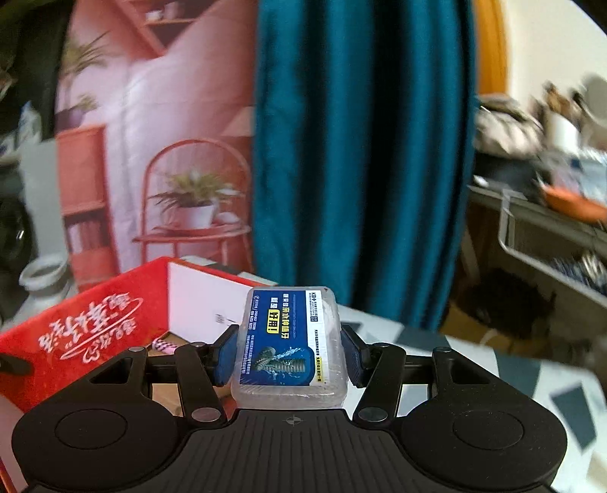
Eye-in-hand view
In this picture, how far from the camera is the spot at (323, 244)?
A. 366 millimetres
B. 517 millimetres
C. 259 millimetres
B.
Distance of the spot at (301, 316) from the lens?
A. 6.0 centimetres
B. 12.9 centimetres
B.
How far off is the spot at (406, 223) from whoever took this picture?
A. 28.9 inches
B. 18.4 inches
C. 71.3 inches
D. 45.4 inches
B.
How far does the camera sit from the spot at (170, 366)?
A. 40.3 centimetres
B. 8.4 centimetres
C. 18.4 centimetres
B.
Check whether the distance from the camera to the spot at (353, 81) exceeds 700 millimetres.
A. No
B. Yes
A.
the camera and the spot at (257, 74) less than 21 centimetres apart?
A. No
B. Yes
A.
